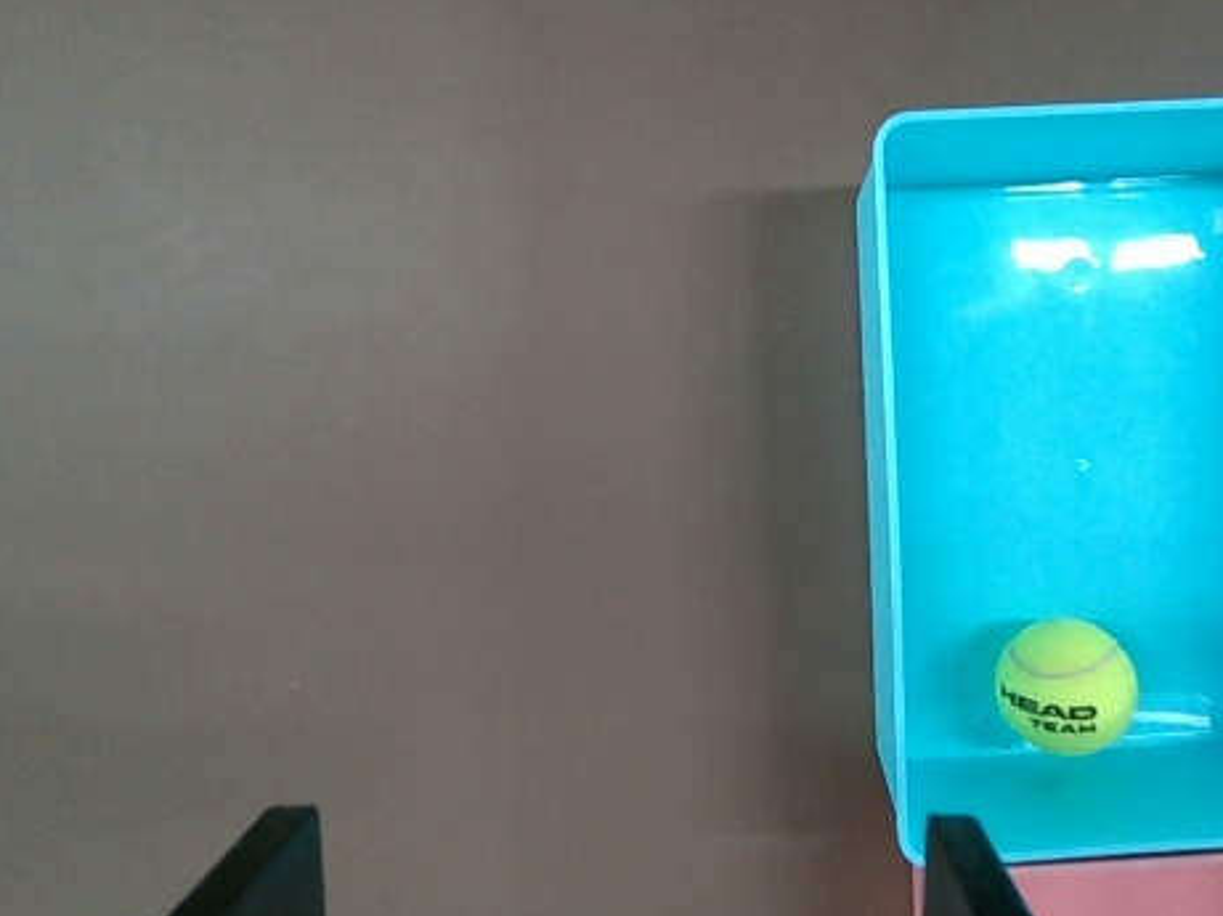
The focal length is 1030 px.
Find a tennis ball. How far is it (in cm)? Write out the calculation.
Pixel: (1065, 688)
Edges: (996, 687), (1136, 687)
Apparent size = 1136 − 996 = 140 px
Real size ≈ 6.5 cm
Depth = focal length × real size ÷ apparent size = 1030 × 6.5 ÷ 140 = 47.8 cm
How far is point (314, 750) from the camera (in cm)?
53.5
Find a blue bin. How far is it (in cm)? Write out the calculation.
Pixel: (882, 489)
Edges: (1151, 102), (1176, 850)
Apparent size = √((1176 − 1151)² + (850 − 102)²) = 748 px
Real size ≈ 32.3 cm
Depth = focal length × real size ÷ apparent size = 1030 × 32.3 ÷ 748 = 44.5 cm
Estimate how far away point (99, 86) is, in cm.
50.7
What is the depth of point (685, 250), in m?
0.519
